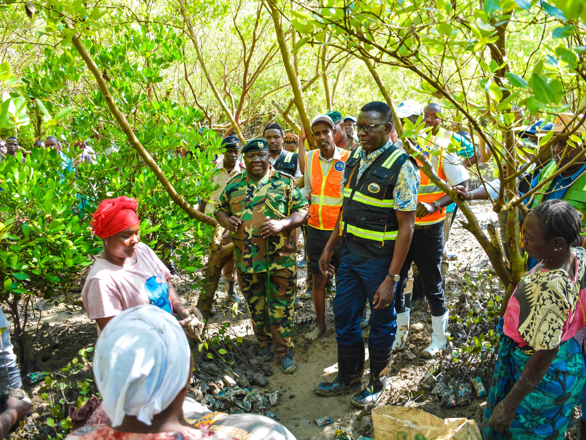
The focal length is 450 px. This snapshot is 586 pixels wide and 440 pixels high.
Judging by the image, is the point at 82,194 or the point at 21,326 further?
the point at 21,326

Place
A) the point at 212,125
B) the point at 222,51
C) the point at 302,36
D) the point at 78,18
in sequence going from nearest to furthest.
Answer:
1. the point at 78,18
2. the point at 302,36
3. the point at 212,125
4. the point at 222,51

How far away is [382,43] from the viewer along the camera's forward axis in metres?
9.75

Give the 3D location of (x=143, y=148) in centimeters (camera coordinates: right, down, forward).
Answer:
(-111, -53, 335)

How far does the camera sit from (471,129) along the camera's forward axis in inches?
92.0

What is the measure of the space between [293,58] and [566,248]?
6.17m

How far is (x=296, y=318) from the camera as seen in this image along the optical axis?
5156mm

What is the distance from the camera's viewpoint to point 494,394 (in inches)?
97.0

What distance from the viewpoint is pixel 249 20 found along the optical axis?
8392mm

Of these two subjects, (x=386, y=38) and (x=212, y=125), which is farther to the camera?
(x=212, y=125)

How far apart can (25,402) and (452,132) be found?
4055 mm

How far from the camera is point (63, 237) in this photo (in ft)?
10.4

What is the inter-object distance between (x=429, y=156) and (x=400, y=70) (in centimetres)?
206

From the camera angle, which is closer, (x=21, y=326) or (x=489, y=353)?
(x=489, y=353)

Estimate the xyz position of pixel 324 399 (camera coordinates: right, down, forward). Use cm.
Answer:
(27, 150, 375)

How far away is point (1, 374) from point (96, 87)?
6022mm

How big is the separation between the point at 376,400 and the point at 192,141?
2585 mm

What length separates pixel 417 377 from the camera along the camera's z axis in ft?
12.5

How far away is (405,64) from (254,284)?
266 centimetres

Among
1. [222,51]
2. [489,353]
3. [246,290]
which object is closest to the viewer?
[489,353]

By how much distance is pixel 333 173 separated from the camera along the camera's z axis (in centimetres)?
443

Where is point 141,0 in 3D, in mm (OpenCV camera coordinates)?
(-2540, -3666, 7554)

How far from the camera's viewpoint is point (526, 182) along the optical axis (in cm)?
378
